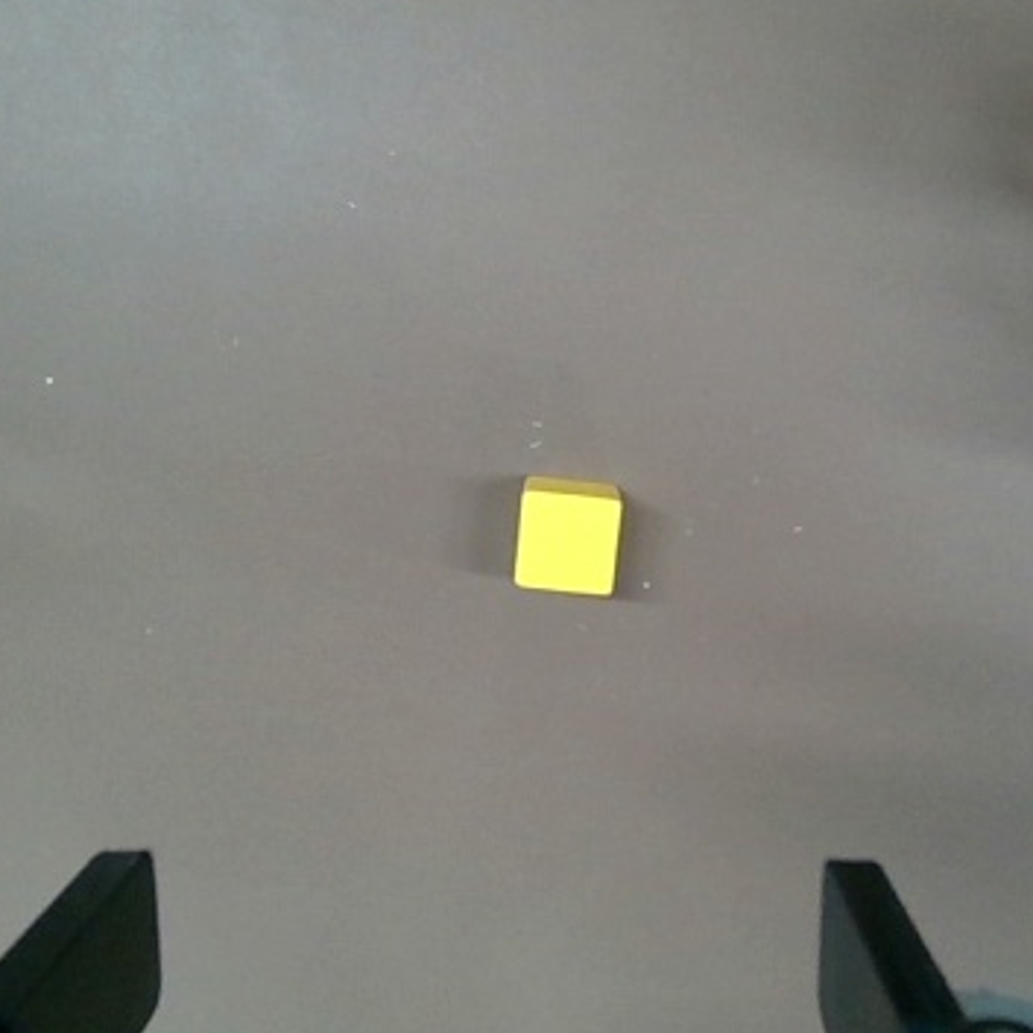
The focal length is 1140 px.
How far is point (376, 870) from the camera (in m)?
0.656
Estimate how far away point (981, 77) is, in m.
0.577
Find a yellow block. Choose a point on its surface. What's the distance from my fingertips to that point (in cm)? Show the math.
Where the fingertips would meet: pixel (500, 888), depth ≈ 16.4 cm
Yellow block: pixel (572, 516), depth ≈ 56.8 cm
Forward = object depth − fingertip depth = 56.8 − 16.4 = 40.4 cm
Right of the fingertips ≈ 0.9 cm
Down from the fingertips ≈ -3.9 cm
Distance = √(forward² + right² + down²) = √(40.4² + 0.9² + (-3.9)²) = 40.6 cm
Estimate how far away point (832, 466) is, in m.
0.611
